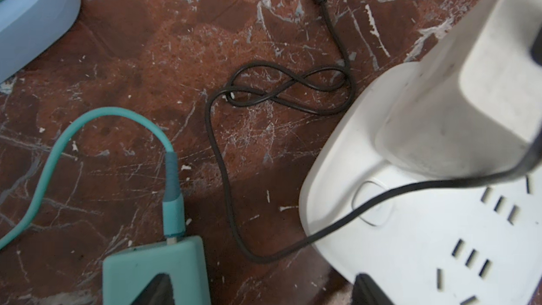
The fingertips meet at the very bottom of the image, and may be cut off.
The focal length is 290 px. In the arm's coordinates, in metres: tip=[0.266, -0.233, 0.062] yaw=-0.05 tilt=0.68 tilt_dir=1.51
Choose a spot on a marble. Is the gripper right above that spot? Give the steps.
Marble: pixel (196, 2)
Going straight down, the gripper lands at: (257, 258)
Offset right in the picture: about -0.036 m
Offset up in the picture: about 0.131 m
Picture right, in the arm's axes = (cos(yaw), sin(yaw)) = (cos(-0.05), sin(-0.05)) = (0.999, -0.050)
Picture up, in the arm's axes = (-sin(yaw), cos(yaw)) = (0.050, 0.999)
Move = offset right * picture right + offset up * picture up = -0.036 * (0.999, -0.050) + 0.131 * (0.050, 0.999) = (-0.029, 0.133) m
Target = tip + move = (0.266, -0.233) + (-0.029, 0.133) = (0.237, -0.100) m
Length of the move = sqrt((-0.029)^2 + 0.133^2) = 0.136 m
Lined up (within 0.02 m)? 0.136 >= 0.02, so no
